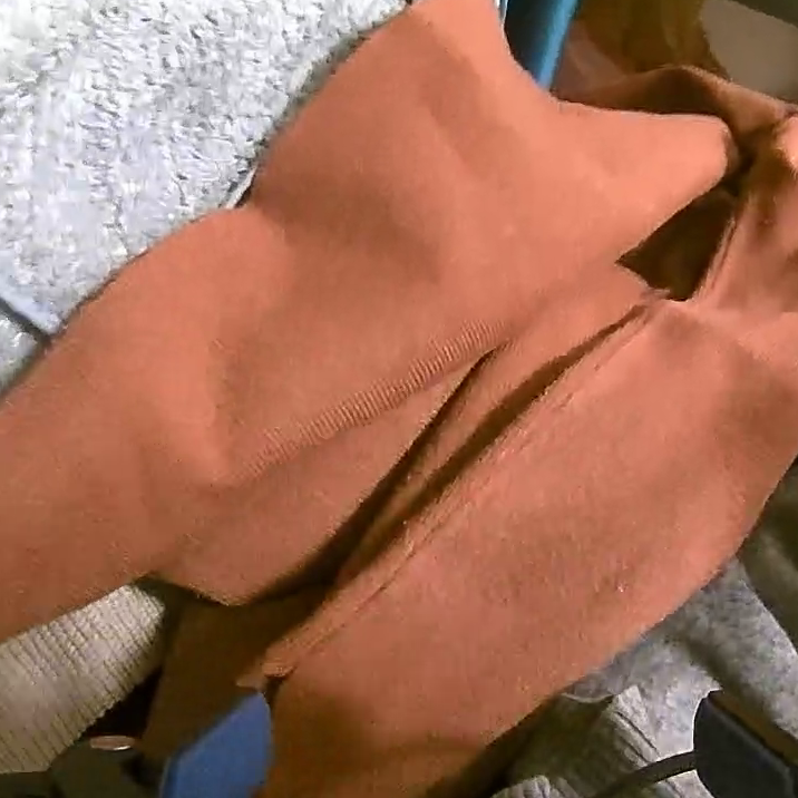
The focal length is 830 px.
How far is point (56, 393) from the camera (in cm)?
18.7
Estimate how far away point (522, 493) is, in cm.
24.0
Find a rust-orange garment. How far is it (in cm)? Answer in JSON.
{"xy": [499, 358], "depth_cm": 26.0}
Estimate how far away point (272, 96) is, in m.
0.24
